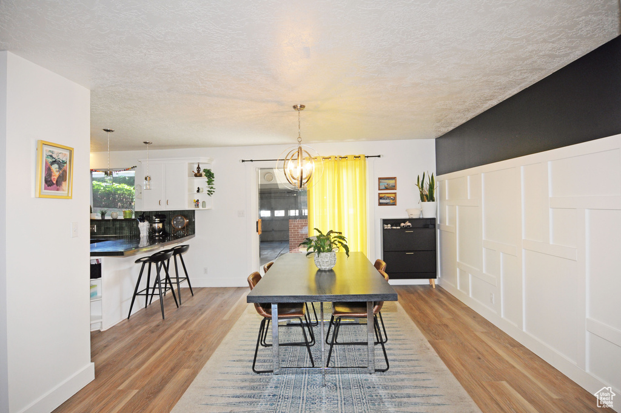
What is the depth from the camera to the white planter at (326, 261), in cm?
320.3
